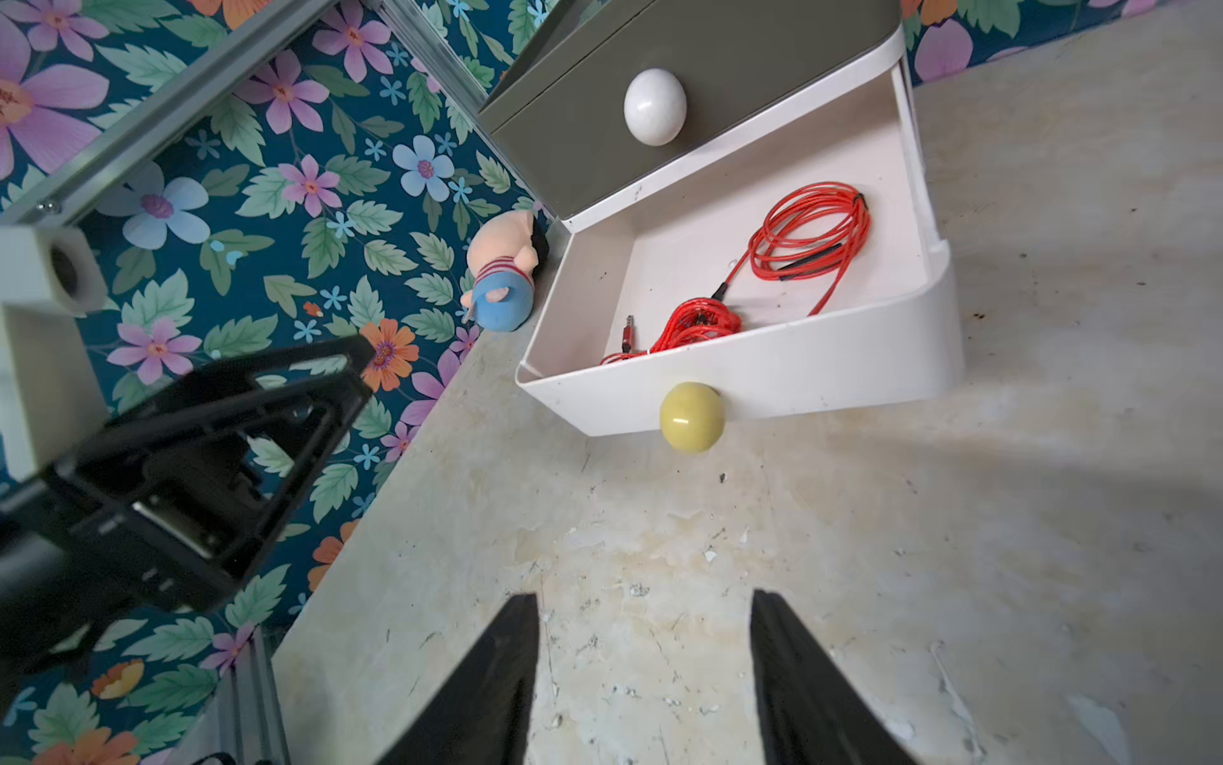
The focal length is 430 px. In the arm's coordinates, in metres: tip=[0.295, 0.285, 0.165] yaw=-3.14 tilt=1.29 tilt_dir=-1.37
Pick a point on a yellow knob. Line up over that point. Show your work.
Yellow knob: pixel (694, 410)
Spot straight below the gripper: (831, 715)
Offset right in the picture: about 0.002 m
Offset up in the picture: about 0.082 m
Picture right, in the arm's axes = (cos(yaw), sin(yaw)) = (cos(-3.14), sin(-3.14)) = (-1.000, -0.002)
Picture up, in the arm's axes = (-sin(yaw), cos(yaw)) = (0.002, -1.000)
Move = offset right * picture right + offset up * picture up = 0.002 * (-1.000, -0.002) + 0.082 * (0.002, -1.000) = (-0.002, -0.082) m
Target = tip + move = (0.295, 0.285) + (-0.002, -0.082) = (0.293, 0.203) m
Distance to move = sqrt((-0.002)^2 + (-0.082)^2) = 0.082 m
Lined up before moving (within 0.02 m)? 0.082 >= 0.02, so no
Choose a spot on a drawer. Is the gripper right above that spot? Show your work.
Drawer: pixel (741, 51)
Spot straight below the gripper: (831, 715)
Offset right in the picture: about 0.070 m (measured parallel to the ground, though from here the point appears left of the landing spot)
Offset up in the picture: about 0.189 m
Picture right, in the arm's axes = (cos(yaw), sin(yaw)) = (cos(-3.14), sin(-3.14)) = (-1.000, -0.002)
Picture up, in the arm's axes = (-sin(yaw), cos(yaw)) = (0.002, -1.000)
Move = offset right * picture right + offset up * picture up = 0.070 * (-1.000, -0.002) + 0.189 * (0.002, -1.000) = (-0.070, -0.189) m
Target = tip + move = (0.295, 0.285) + (-0.070, -0.189) = (0.225, 0.096) m
Distance to move = sqrt((-0.070)^2 + (-0.189)^2) = 0.202 m
Lined up (within 0.02 m)? 0.202 >= 0.02, so no
